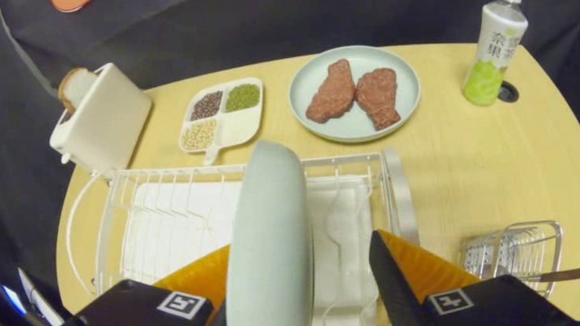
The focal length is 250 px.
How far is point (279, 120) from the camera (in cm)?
40.1
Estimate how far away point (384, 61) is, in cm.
42.2
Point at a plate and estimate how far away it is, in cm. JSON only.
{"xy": [352, 127], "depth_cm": 36.3}
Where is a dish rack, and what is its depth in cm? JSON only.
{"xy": [171, 205], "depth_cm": 31.8}
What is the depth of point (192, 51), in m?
0.540
